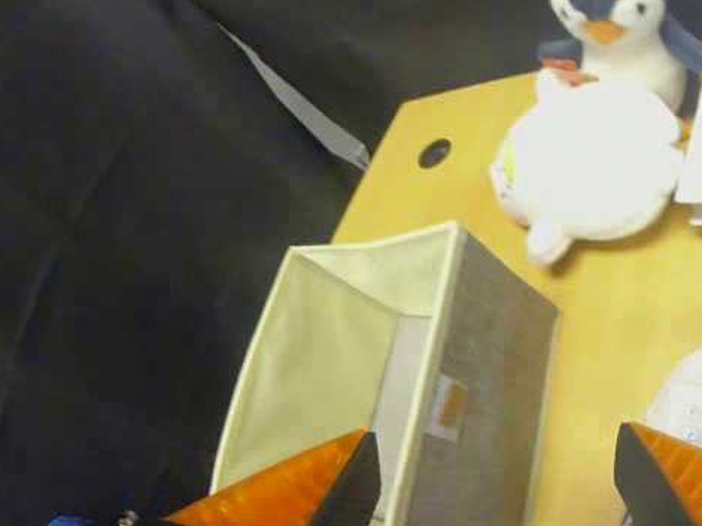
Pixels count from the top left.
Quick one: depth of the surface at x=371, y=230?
27.8 inches

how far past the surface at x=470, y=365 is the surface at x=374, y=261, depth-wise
4.6 inches

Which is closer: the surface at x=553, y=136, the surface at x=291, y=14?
the surface at x=553, y=136

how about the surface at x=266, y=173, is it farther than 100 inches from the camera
no

